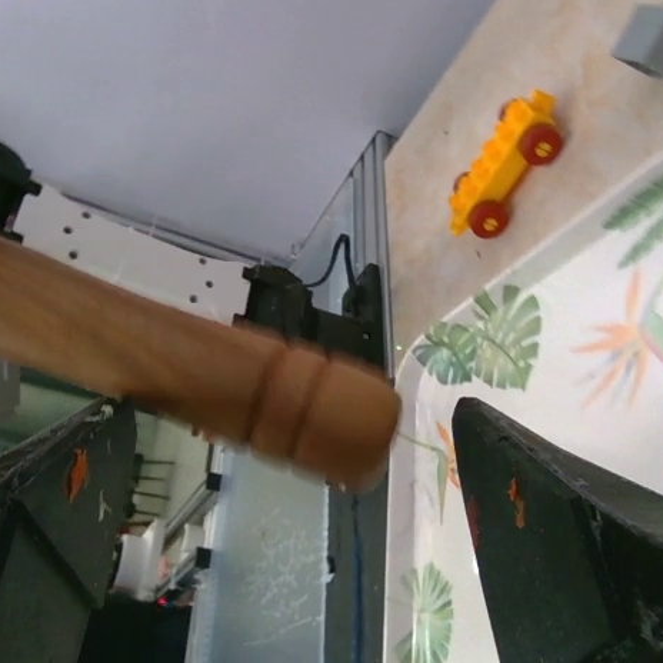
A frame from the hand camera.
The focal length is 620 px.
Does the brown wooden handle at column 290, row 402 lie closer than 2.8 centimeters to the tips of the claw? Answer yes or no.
Yes

